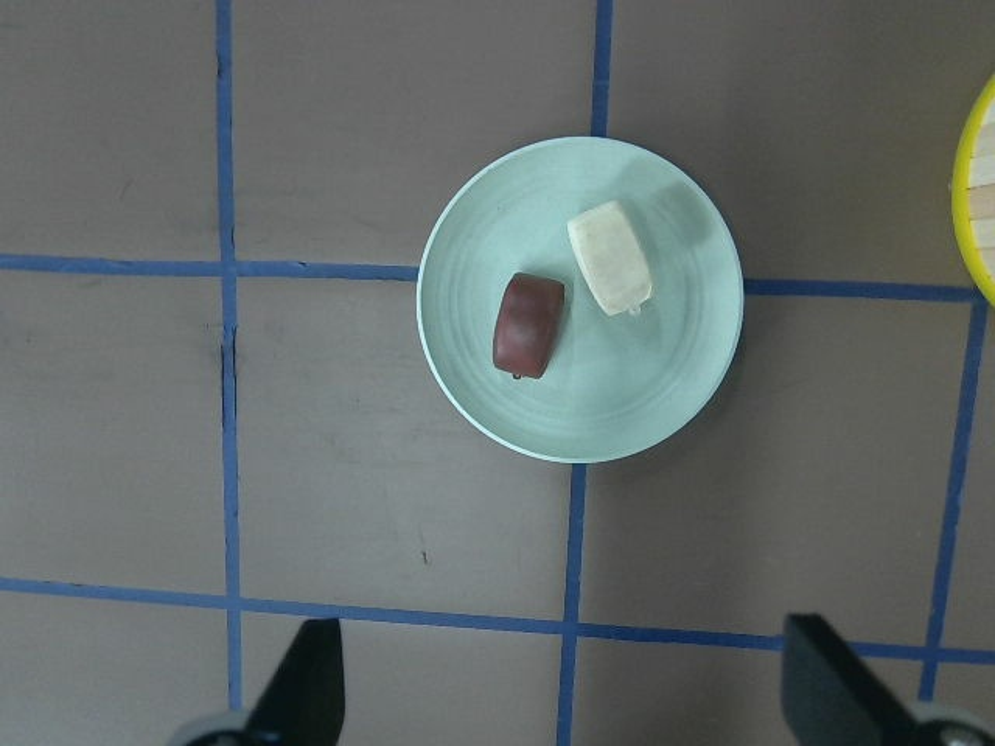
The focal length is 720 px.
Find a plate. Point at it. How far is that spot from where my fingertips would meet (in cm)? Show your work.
Where the fingertips would meet: pixel (557, 633), depth ≈ 16.0 cm
Plate: pixel (627, 379), depth ≈ 46.7 cm
Forward = object depth - fingertip depth = 46.7 - 16.0 = 30.7 cm
Right of the fingertips ≈ 6.8 cm
Down from the fingertips ≈ -5.3 cm
Distance = √(forward² + right² + down²) = √(30.7² + 6.8² + (-5.3)²) = 31.9 cm
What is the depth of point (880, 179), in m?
0.440
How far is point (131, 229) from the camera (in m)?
0.485
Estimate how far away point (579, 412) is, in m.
0.471
